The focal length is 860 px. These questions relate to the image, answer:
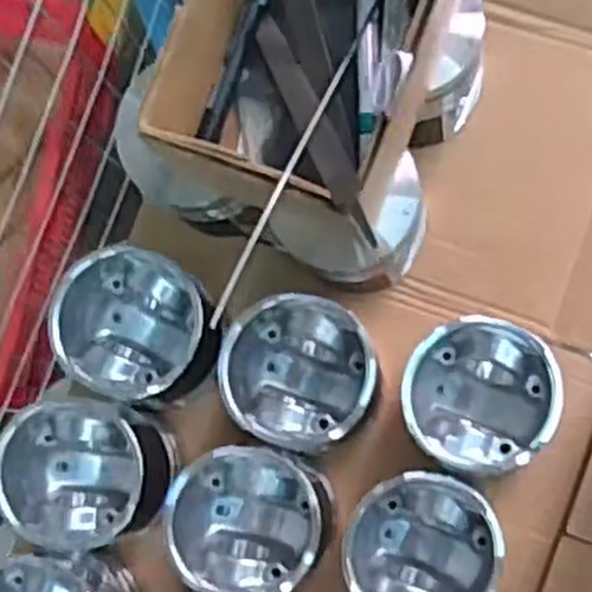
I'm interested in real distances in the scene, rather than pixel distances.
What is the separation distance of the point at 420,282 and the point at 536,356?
0.493 feet

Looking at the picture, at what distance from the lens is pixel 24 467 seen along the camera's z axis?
674 millimetres

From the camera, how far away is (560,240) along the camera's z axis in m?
0.72

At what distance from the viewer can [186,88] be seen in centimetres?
61.1

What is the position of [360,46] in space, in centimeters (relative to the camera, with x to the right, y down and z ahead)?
(4.8, -16.9, 63.2)

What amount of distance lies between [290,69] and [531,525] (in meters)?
0.38

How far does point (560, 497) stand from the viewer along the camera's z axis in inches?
25.30

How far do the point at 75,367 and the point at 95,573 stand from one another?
0.16 metres

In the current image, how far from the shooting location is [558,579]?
2.068 ft

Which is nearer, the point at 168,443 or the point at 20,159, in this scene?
the point at 168,443

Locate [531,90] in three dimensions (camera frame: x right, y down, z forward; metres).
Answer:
(0.202, -0.172, 0.746)

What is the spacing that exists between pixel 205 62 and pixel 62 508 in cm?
33.6

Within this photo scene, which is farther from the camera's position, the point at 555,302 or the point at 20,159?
the point at 20,159

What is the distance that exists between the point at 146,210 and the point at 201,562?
305mm

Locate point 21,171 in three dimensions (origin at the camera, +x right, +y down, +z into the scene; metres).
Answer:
(-0.405, -0.178, 1.419)

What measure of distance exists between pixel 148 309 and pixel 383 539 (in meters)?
0.26

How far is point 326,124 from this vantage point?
572 millimetres

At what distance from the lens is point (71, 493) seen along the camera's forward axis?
68.6cm

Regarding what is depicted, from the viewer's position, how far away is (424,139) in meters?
0.71

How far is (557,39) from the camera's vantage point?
2.443 ft
